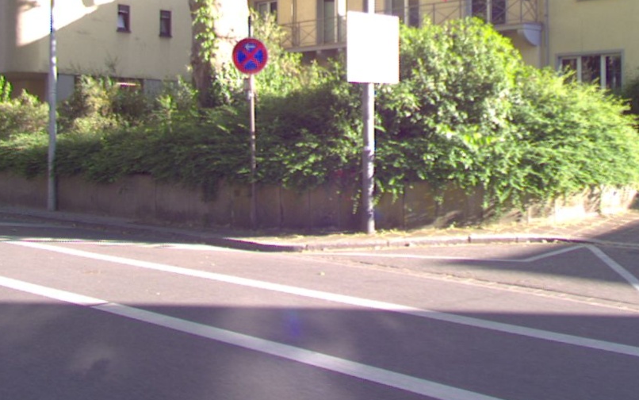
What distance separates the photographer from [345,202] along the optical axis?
12.4m

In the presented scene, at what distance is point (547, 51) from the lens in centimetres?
2433

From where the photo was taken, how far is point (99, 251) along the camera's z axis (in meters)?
13.2

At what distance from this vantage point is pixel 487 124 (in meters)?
12.8

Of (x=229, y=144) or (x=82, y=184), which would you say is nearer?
(x=229, y=144)

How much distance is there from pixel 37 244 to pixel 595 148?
9.96m

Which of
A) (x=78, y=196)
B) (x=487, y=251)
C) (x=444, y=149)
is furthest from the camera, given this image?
(x=78, y=196)

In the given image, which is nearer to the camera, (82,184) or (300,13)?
(82,184)

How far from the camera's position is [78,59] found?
28.4 m

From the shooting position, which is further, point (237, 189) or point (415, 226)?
point (237, 189)

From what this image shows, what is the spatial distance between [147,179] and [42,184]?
3.84 metres

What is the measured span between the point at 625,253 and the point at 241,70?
8.14 metres

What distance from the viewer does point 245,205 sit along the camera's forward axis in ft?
42.9

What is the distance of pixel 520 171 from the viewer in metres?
12.4

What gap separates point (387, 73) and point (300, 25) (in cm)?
522

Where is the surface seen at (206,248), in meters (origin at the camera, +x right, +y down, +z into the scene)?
(-1.76, 0.73, 12.70)

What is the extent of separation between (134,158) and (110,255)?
10.7 ft

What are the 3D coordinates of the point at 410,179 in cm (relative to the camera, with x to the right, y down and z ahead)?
(142, -30, 1225)

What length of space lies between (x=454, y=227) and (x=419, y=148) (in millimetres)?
3152

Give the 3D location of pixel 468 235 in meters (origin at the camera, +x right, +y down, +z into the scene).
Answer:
(2.32, 0.52, 12.27)

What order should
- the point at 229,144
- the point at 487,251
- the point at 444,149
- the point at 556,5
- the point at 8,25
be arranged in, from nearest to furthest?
the point at 487,251
the point at 444,149
the point at 229,144
the point at 556,5
the point at 8,25

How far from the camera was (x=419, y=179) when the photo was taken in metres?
12.2

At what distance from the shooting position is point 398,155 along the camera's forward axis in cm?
1265
